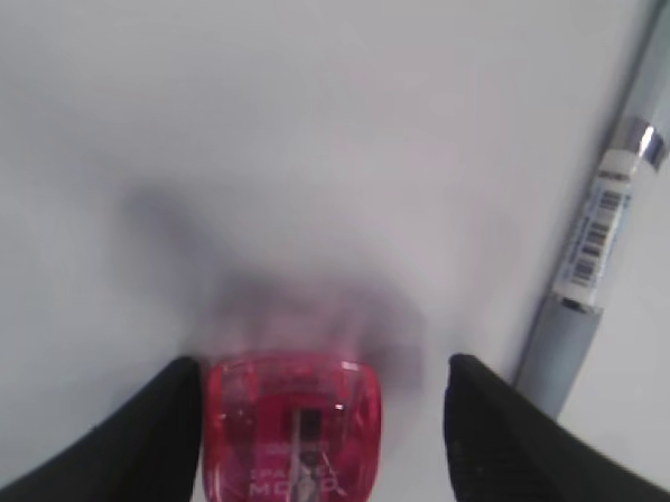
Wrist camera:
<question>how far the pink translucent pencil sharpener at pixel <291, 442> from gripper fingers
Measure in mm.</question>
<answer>Roughly 13 millimeters</answer>
